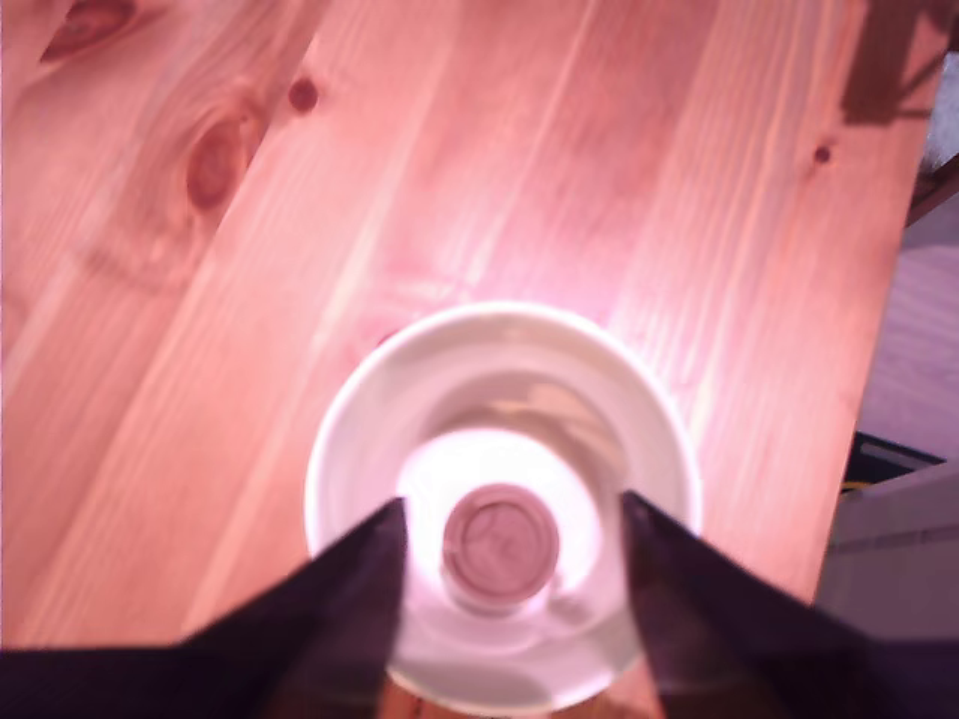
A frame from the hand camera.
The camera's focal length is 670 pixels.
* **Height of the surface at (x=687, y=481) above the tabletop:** 7.6 cm
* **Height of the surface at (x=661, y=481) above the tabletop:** 6.6 cm
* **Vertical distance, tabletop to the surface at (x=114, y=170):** 0.0 cm
